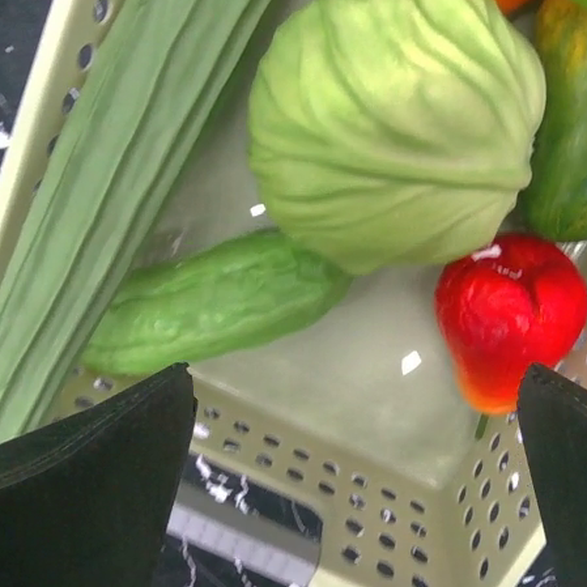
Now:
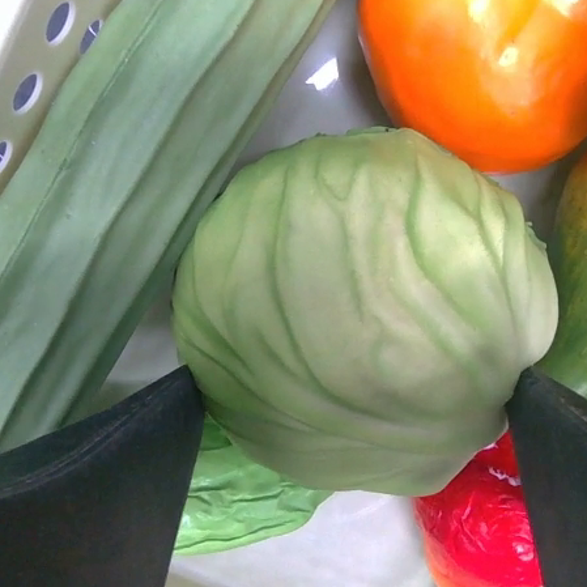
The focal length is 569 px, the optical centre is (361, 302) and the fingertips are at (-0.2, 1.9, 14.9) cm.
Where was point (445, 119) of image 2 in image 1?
out of view
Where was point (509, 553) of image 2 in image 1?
[510, 325]
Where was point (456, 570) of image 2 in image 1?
[473, 365]
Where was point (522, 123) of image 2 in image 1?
out of view
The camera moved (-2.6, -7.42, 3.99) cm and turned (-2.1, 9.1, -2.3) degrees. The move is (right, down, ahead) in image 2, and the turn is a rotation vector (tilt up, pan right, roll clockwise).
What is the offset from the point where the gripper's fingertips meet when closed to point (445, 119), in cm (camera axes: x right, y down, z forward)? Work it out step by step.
Match in image 1: out of view, so can't triangulate
Depth by eye ≈ 14.2 cm
Right of the camera = (x - centre x) * depth / focal length = (445 - 361) * 14.2 / 569 = 2.1 cm
Down from the camera = (y - centre y) * depth / focal length = (119 - 302) * 14.2 / 569 = -4.6 cm
Offset = (right, down, depth) - fingertips = (2.1, -4.6, 14.2) - (-0.2, 1.9, 14.9) = (2.3, -6.5, -0.7) cm
Would the fingertips close on that exact spot? no
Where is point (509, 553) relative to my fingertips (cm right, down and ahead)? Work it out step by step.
Match in image 1: (510, 325)
Lens distortion: small
Without the rotation = (510, 325) rotated by (2.1, -9.1, 2.3) degrees = (416, 308)
Disparity in y = 308 - 553 = -245 px
Pixels from centre = 308 - 302 = 6 px
Depth = (focal length * move down - pixels from centre * move ahead) / disparity = (569 * (-7.42) - 6 * 3.99) / (-245) = (-4221.98 - 23.94) / (-245) = -4245.92 / (-245) = 17.3 cm
Right of the camera = (x - centre x) * depth / focal length = (509 - 361) * 17.3 / 569 = 4.5 cm
Down from the camera = (y - centre y) * depth / focal length = (553 - 302) * 17.3 / 569 = 7.6 cm
Offset = (right, down, depth) - fingertips = (4.5, 7.6, 17.3) - (-0.2, 1.9, 14.9) = (4.7, 5.7, 2.4) cm
Would the fingertips close on that exact spot? no
